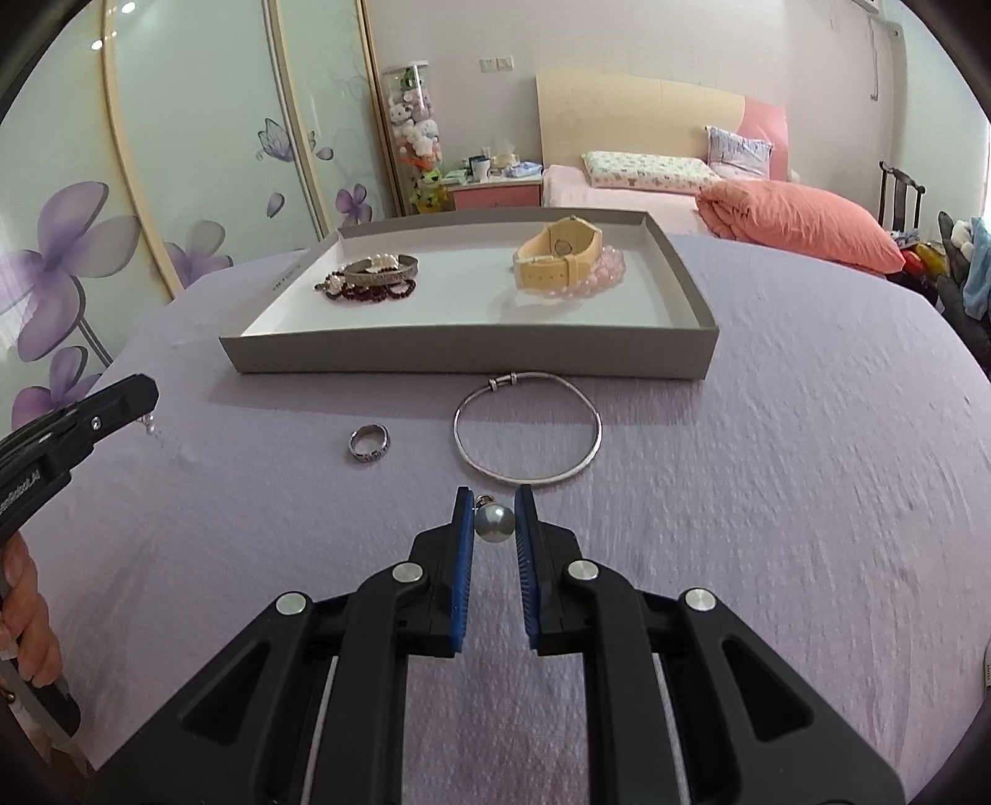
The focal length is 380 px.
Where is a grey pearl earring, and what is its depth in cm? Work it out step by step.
Position in the image: (493, 524)
Endpoints: (494, 498), (494, 542)
Size in pixels = 542 − 498 = 44 px
Actual size ≈ 1.4 cm
Distance from the camera = focal length × actual size / size in pixels = 380 × 1.4 / 44 = 12.1 cm
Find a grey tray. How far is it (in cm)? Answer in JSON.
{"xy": [470, 356], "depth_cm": 20.4}
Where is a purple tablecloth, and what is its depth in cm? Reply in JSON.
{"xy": [773, 495], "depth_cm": 13.8}
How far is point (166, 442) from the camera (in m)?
0.21
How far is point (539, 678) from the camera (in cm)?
10.4
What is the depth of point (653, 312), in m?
0.24
